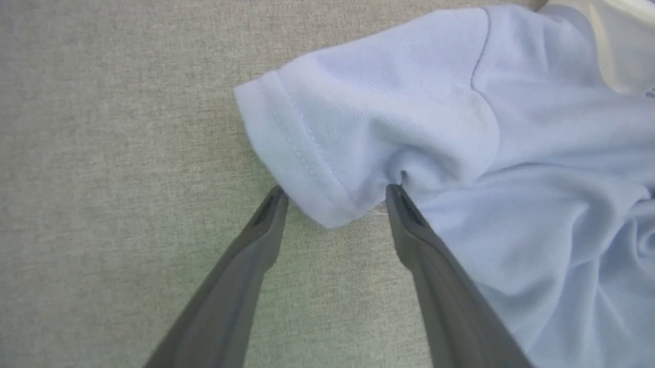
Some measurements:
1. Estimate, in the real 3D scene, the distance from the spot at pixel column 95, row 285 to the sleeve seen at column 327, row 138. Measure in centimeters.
Around 12.2 cm
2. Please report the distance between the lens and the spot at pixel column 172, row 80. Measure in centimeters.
Around 11.6 cm
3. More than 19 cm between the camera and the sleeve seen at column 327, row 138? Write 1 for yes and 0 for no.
0
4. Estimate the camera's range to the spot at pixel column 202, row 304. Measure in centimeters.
Around 6.0 cm
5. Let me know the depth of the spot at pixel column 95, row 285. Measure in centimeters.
Around 10.8 cm
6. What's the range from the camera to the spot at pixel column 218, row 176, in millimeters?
Around 117 mm
